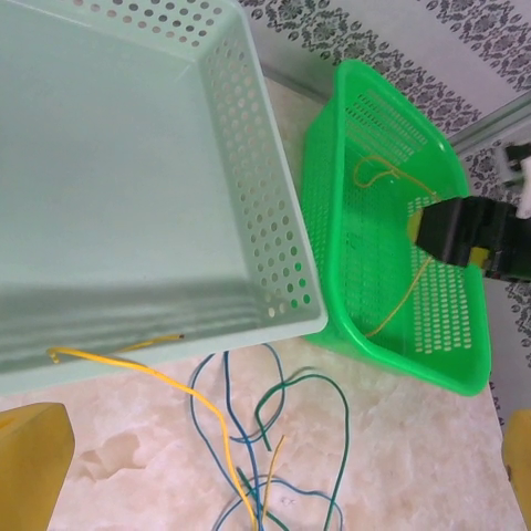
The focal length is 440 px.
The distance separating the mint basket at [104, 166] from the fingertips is 33cm.
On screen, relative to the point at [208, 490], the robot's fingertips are higher.
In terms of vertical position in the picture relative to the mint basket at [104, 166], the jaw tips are further down.
